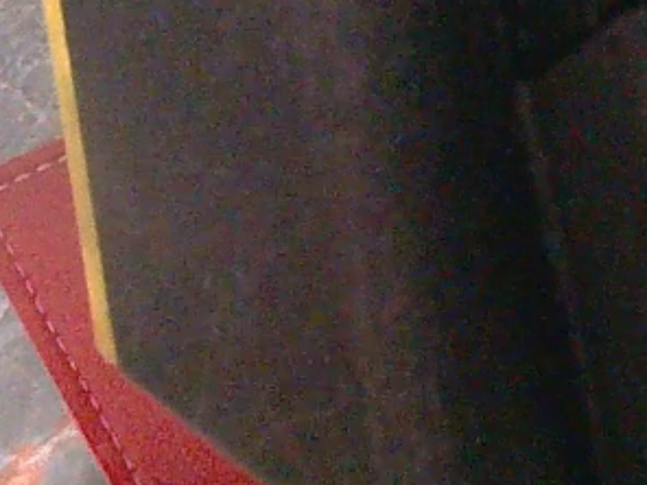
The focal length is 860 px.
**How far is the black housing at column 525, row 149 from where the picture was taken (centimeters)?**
I'd say 3.4 centimeters.

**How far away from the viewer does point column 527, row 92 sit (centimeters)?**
About 3.4 centimeters.

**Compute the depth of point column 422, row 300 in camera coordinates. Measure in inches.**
Roughly 1.3 inches.

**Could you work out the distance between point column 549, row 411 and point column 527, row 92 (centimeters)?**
Looks like 1.3 centimeters.

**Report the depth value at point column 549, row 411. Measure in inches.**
I'd estimate 1.3 inches.

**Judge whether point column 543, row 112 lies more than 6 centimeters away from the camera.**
no

